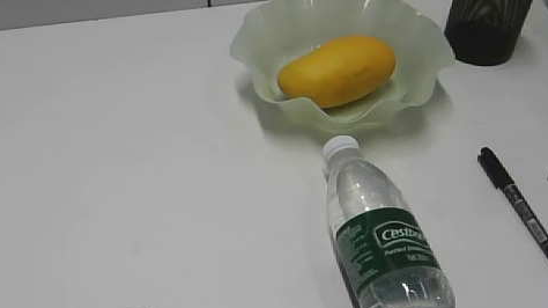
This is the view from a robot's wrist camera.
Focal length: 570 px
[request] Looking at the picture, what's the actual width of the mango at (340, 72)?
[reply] 62 millimetres
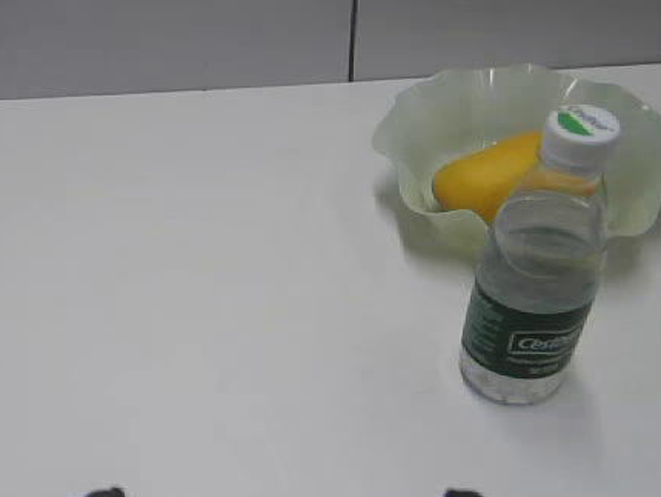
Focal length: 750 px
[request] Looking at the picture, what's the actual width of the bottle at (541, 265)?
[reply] 56 millimetres
